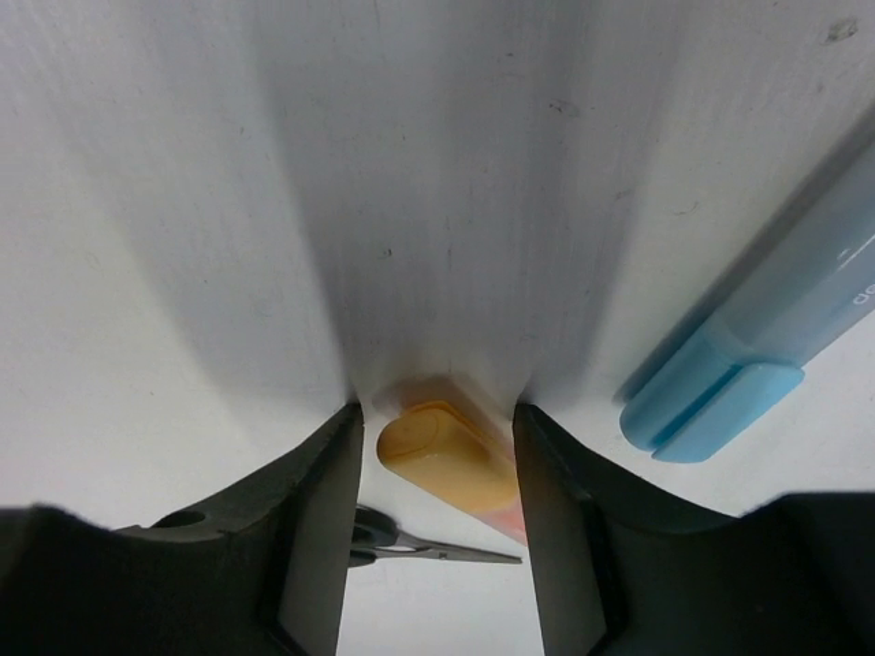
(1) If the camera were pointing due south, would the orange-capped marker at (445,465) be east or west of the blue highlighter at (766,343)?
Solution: East.
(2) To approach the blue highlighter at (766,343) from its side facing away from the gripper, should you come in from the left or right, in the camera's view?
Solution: Right.
